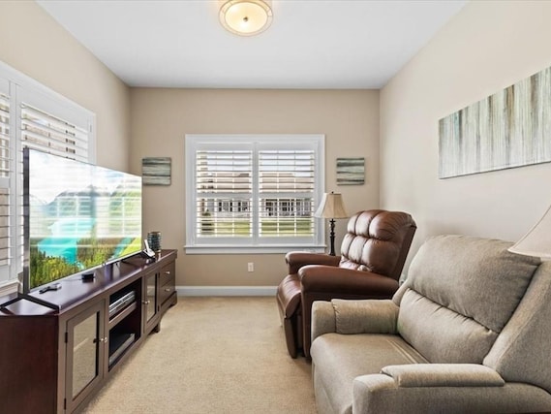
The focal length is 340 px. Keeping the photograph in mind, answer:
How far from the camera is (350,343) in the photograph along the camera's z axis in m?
1.76

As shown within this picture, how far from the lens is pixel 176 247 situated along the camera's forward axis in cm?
419

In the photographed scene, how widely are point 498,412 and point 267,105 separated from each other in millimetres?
3701

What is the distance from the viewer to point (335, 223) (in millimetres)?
4237

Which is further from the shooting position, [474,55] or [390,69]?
[390,69]

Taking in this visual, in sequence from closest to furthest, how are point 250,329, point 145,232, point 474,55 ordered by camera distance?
point 474,55
point 250,329
point 145,232

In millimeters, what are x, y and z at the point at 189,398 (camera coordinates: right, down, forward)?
(-523, 1159, 2027)

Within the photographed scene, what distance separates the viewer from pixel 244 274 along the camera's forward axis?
422cm

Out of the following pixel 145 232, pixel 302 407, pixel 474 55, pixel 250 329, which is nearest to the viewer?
pixel 302 407

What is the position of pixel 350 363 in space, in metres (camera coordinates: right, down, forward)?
(0.33, 0.70, 1.54)

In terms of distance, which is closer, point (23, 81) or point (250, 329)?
point (23, 81)

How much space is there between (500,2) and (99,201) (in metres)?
2.97

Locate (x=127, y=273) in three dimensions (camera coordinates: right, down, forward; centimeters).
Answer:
(-110, 49, 246)

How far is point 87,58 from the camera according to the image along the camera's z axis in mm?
3103

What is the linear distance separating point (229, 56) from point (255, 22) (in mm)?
1070

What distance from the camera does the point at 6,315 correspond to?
4.98 ft

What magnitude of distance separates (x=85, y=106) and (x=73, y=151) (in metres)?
0.48

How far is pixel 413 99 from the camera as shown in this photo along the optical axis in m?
3.40

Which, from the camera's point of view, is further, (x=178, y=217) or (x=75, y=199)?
(x=178, y=217)

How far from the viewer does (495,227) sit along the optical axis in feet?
7.29

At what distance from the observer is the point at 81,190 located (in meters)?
2.18

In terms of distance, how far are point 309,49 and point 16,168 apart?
2554 millimetres

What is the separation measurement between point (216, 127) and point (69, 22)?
1853mm
